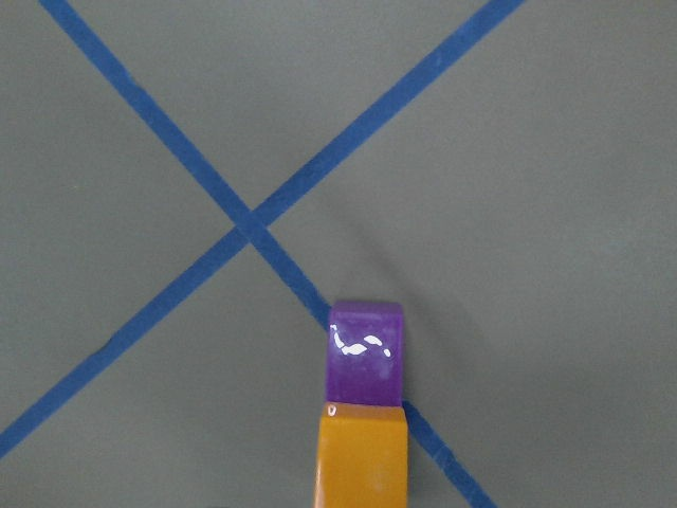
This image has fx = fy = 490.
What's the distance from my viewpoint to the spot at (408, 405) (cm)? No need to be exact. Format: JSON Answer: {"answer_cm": 23}
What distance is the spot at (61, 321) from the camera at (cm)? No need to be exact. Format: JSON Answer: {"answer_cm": 24}
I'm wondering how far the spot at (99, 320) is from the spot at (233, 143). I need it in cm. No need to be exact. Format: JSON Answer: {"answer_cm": 11}
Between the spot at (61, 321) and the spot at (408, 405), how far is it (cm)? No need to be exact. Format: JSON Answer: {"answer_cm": 17}
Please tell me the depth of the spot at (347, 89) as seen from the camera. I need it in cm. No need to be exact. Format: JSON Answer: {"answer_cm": 21}
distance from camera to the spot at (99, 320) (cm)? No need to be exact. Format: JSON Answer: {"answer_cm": 24}
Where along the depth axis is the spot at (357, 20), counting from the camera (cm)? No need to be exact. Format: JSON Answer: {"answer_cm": 21}
